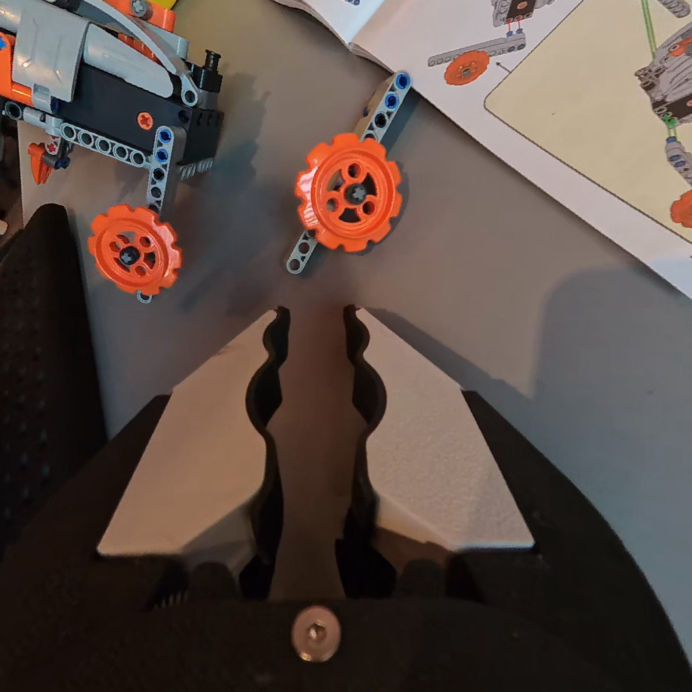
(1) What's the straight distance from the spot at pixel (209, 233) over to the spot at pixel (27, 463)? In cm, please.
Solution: 16.8 centimetres
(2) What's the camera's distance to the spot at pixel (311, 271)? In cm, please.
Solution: 17.7 centimetres
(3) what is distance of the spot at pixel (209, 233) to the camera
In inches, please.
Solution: 8.8 inches
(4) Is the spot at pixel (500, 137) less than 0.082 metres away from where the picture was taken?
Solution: Nope
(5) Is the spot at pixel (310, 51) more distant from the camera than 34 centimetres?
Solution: Nope
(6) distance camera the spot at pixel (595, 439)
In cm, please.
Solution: 11.0 centimetres
